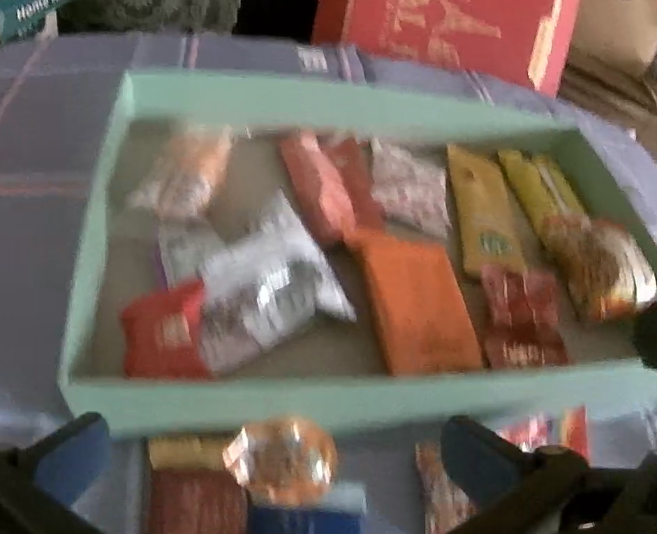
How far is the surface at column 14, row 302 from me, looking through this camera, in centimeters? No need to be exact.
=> Roughly 26 centimeters
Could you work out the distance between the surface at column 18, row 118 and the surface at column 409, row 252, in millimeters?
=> Roughly 328 millimeters
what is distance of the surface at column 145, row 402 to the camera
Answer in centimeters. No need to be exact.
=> Roughly 20 centimeters
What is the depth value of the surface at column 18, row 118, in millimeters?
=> Roughly 362 millimeters
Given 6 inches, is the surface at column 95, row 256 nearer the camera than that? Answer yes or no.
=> No
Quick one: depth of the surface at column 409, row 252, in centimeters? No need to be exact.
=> Roughly 31 centimeters
